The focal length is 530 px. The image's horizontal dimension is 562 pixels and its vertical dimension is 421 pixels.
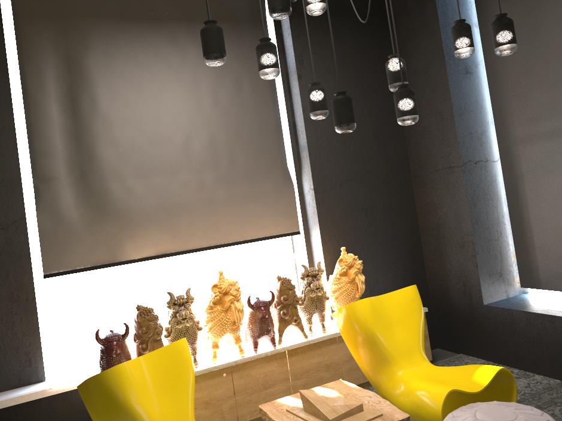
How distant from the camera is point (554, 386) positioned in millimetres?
3942

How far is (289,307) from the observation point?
13.4 ft

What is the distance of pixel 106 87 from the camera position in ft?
13.7

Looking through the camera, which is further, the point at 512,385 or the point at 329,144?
the point at 329,144

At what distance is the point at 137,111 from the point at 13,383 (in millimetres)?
2218

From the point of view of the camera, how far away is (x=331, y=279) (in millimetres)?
4327

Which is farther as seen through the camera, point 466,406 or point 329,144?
point 329,144

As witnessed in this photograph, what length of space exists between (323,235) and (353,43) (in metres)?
1.87

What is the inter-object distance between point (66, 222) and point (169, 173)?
89cm

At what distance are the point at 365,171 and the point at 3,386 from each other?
3409 millimetres

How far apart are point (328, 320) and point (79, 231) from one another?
224cm

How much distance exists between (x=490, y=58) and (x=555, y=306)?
7.16ft

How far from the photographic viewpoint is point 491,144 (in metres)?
4.75

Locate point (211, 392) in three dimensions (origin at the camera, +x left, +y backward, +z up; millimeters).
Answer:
(494, -3844, -1296)

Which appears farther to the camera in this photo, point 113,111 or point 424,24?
point 424,24

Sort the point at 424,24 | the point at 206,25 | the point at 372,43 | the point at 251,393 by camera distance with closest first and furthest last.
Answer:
the point at 206,25 → the point at 251,393 → the point at 424,24 → the point at 372,43

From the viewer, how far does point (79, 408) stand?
403 cm

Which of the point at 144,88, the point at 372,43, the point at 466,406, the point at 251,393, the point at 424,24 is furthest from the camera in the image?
the point at 372,43

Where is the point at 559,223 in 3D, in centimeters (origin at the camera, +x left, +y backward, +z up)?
(-226, -430, -10)

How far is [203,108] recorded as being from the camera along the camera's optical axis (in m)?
4.55

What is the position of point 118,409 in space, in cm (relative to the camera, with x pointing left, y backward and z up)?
(84, -278, -103)

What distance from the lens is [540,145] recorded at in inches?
171

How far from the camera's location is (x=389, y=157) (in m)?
5.10
